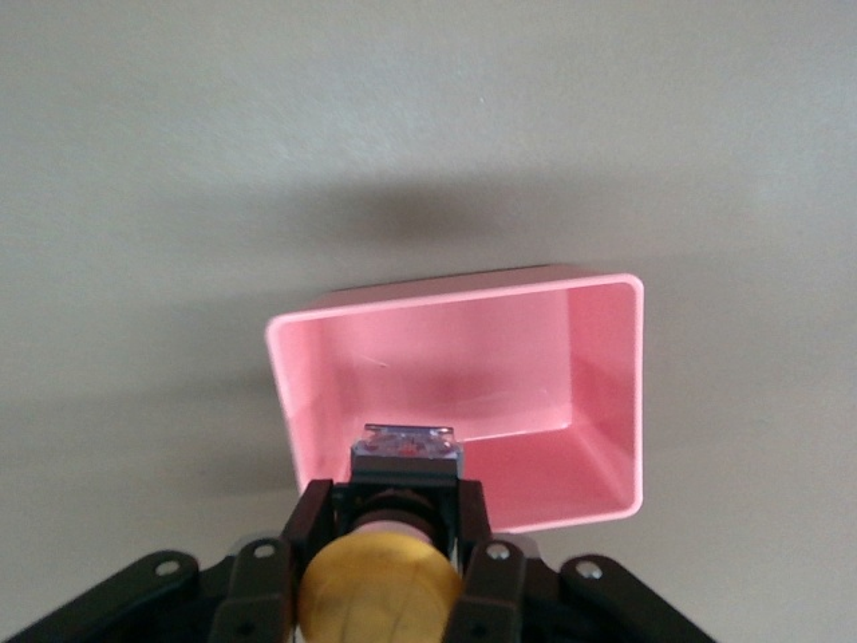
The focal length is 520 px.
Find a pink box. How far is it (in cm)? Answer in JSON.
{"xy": [522, 358], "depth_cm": 27.9}
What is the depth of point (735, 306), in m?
0.282
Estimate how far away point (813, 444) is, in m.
0.308
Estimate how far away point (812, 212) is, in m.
0.271
